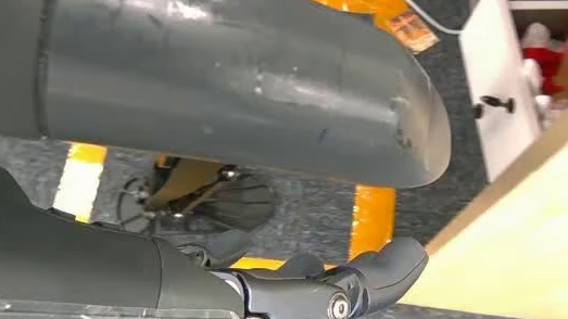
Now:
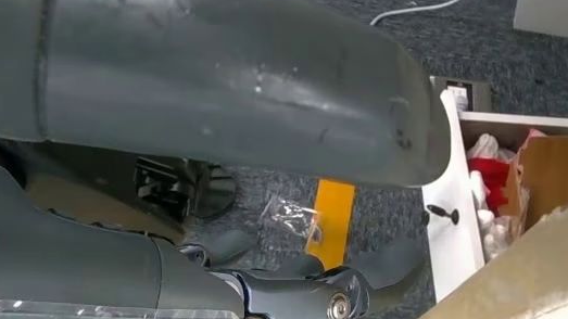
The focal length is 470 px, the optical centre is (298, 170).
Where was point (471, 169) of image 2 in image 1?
[525, 58]
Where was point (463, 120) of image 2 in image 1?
[513, 10]
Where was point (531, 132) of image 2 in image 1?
out of view
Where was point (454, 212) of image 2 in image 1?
[509, 100]
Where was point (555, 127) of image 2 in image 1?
out of view
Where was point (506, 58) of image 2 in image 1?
out of view
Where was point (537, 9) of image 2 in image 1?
out of view
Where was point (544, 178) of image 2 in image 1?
out of view
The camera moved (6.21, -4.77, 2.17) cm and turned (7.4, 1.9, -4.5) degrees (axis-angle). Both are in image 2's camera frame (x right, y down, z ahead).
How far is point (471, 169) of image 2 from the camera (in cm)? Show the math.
Match in image 1: (525, 58)
Lens distortion: small
Without the rotation = (525, 58) rotated by (-7.4, -1.9, 4.5) degrees = (507, 138)
Parallax in x = 507 − 471 = 36 px
Pixels from centre = 507 − 298 = 209 px
Depth = (focal length × move right − pixels from centre × move ahead) / parallax = (470 × 6.21 − 209 × 2.17) / 36 = (2918.7 − 453.53) / 36 = 2465.17 / 36 = 68.5 cm
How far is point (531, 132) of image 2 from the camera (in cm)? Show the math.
Match in image 1: out of view, so can't triangulate
Estimated depth ≈ 71.4 cm
